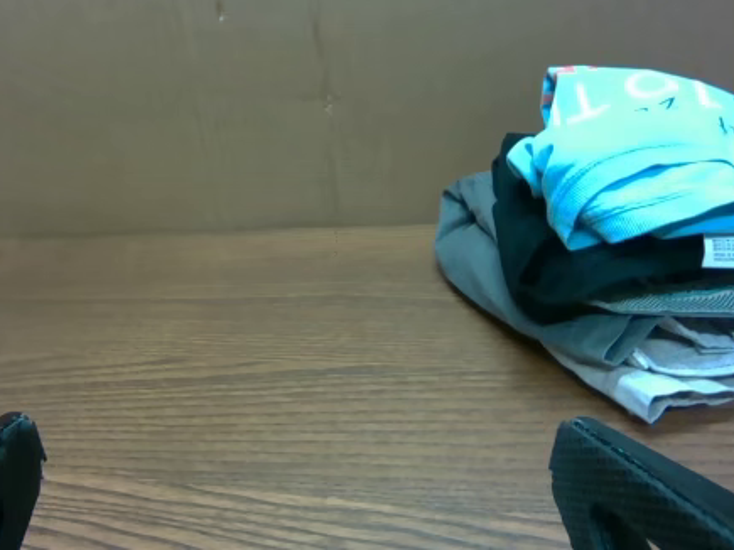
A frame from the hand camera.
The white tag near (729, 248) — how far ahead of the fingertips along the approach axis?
roughly 7.9 inches
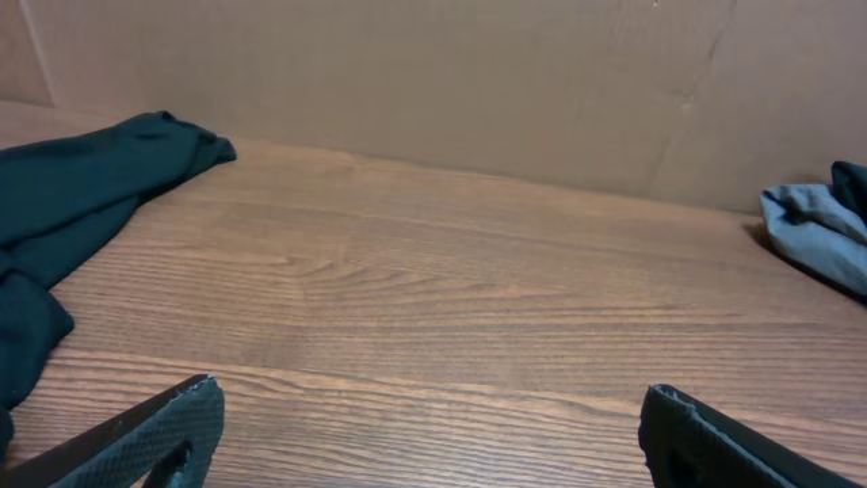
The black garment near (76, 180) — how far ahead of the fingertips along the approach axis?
roughly 11.6 inches
